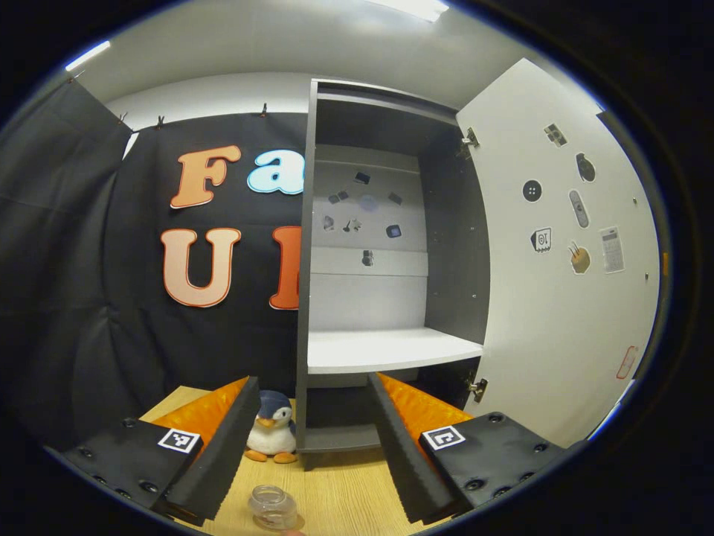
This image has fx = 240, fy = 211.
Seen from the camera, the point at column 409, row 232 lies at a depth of 69 centimeters.
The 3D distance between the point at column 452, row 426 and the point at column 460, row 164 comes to 62 centimeters.
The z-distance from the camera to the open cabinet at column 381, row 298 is 65 centimeters.
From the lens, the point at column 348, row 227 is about 65 centimeters away.
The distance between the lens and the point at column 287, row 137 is 86 centimeters.
